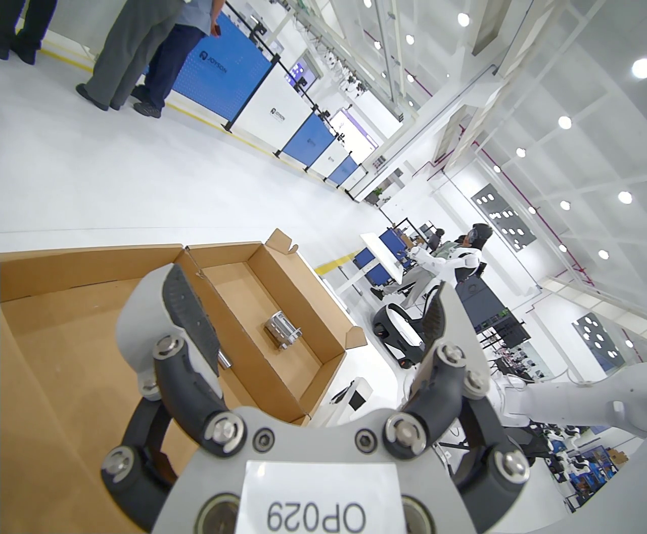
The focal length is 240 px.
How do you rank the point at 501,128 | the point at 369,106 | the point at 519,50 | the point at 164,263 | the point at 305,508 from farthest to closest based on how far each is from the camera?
1. the point at 369,106
2. the point at 501,128
3. the point at 519,50
4. the point at 164,263
5. the point at 305,508

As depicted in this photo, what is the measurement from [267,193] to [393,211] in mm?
4659

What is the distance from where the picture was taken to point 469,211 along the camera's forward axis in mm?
6064

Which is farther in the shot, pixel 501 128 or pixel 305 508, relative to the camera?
pixel 501 128

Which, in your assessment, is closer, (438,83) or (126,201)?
(126,201)

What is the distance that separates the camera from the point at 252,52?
264.8cm

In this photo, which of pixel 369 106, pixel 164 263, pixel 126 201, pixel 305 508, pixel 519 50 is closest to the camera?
pixel 305 508

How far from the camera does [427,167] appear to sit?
627.6 centimetres

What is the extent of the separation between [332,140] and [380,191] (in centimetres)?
210.2

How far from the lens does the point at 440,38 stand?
13.520ft

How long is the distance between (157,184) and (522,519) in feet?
15.416

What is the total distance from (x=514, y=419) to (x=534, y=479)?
4.905 metres

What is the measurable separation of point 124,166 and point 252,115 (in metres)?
2.504

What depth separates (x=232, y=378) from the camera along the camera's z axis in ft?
1.181

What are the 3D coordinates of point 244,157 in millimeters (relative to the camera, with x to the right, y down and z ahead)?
(-922, -1528, 3156)

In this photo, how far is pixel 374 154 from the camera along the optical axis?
232.62 inches

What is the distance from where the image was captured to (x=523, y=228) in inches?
227.21

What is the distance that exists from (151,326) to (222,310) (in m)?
0.300

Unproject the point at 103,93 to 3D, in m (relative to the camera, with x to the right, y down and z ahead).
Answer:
(-1.484, -1.259, 1.561)

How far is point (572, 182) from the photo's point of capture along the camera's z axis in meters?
4.156

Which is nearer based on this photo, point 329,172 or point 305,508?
point 305,508

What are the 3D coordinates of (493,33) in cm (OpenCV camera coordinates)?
(272.1, -366.0, 329.3)

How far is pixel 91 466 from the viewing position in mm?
194
